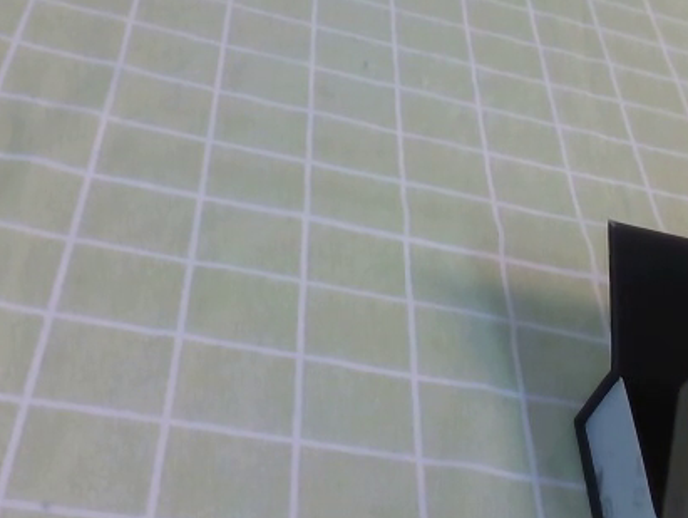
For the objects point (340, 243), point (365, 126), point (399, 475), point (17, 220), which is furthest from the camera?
point (365, 126)

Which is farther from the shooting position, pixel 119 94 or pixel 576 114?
pixel 576 114

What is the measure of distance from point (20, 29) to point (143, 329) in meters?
0.194

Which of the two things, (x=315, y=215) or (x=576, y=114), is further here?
(x=576, y=114)

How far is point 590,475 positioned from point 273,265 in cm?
15.6

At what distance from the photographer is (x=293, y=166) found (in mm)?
484

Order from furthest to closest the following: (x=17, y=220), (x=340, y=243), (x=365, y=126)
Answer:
(x=365, y=126) → (x=340, y=243) → (x=17, y=220)

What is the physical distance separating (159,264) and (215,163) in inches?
2.78

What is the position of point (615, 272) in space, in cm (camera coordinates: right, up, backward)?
(10.8, -0.5, -40.2)

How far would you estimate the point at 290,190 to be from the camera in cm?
47.2

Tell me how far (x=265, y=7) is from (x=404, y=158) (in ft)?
0.436

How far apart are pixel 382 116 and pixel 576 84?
142 mm

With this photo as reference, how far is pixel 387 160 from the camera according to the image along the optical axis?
506 millimetres

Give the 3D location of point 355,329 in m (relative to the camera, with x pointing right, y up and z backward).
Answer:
(0.005, -0.030, -0.423)

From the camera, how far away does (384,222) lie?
0.473 meters

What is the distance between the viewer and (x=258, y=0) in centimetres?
57.5

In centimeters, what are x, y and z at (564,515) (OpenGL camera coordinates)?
(8.4, -9.8, -38.6)

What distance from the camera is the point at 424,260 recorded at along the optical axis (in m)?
0.462

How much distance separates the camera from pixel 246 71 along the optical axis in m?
0.526

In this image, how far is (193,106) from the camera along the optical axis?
0.496 m

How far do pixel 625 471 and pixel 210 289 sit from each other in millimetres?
178

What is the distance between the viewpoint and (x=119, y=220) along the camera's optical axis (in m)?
0.432

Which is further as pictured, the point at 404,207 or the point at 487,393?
the point at 404,207
